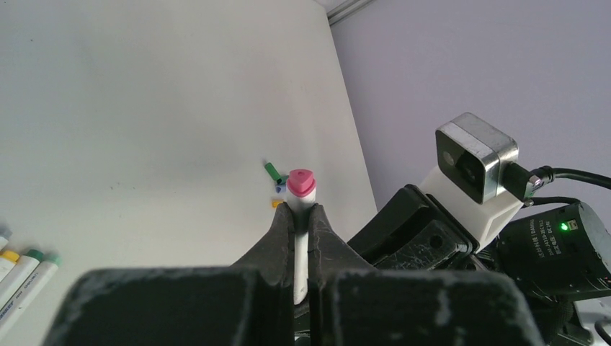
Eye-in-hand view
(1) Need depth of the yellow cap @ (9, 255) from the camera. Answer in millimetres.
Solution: About 236 millimetres.
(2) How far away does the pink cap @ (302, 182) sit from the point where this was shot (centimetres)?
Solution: The depth is 12.6 centimetres.
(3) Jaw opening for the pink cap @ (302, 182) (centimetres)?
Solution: 1.2 centimetres
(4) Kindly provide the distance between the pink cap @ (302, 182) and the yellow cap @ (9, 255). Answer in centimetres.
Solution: roughly 25.8 centimetres
